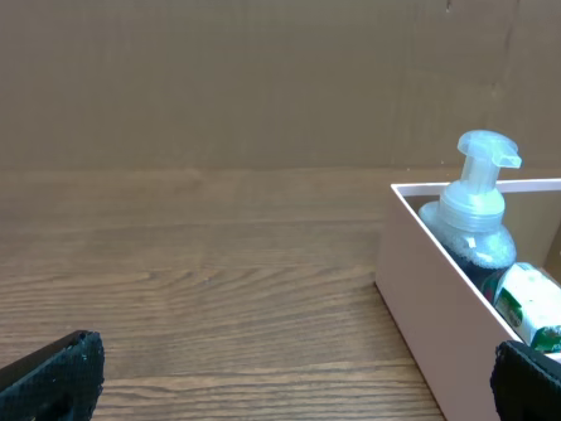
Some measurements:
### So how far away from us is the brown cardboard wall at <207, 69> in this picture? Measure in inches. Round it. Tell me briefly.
Along the camera's viewing axis, the brown cardboard wall at <207, 69> is 21 in out.

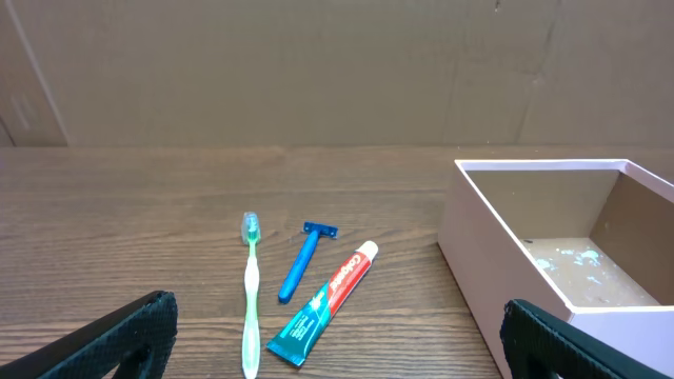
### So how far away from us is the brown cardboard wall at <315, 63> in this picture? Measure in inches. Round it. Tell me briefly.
Along the camera's viewing axis, the brown cardboard wall at <315, 63> is 21 in out.

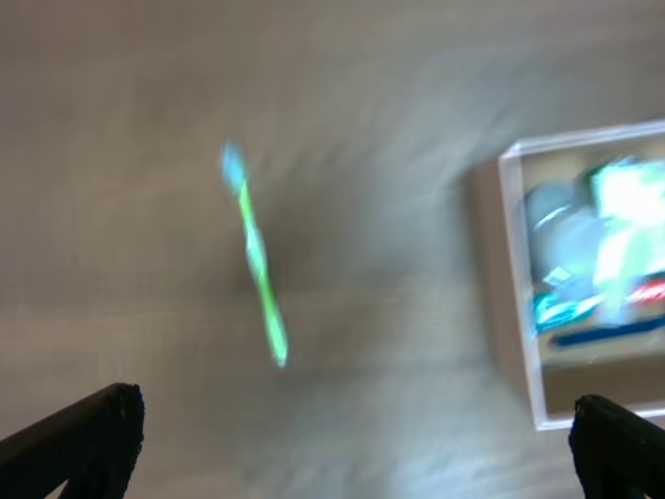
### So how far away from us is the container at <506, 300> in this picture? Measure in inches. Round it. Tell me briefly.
Along the camera's viewing axis, the container at <506, 300> is 13 in out.

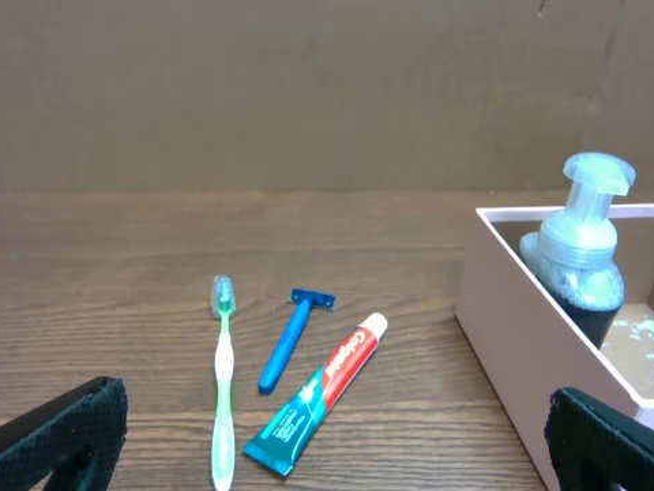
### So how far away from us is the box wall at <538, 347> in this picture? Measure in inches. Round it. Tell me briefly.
Along the camera's viewing axis, the box wall at <538, 347> is 10 in out.

